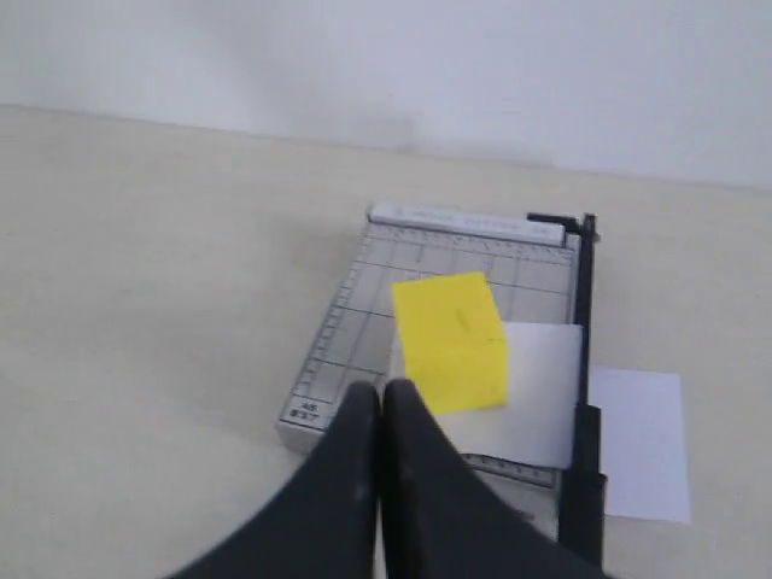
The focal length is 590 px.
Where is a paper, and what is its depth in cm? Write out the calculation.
Location: (449, 322)
Edges: (443, 276), (463, 409)
Size in pixels = √((463 − 443)² + (409 − 276)²) = 134 px
True size ≈ 8.4 cm
Distance = focal length × true size ÷ size in pixels = 590 × 8.4 ÷ 134 = 37.0 cm
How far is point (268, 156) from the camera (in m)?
0.689
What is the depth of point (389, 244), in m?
0.502
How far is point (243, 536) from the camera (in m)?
0.067
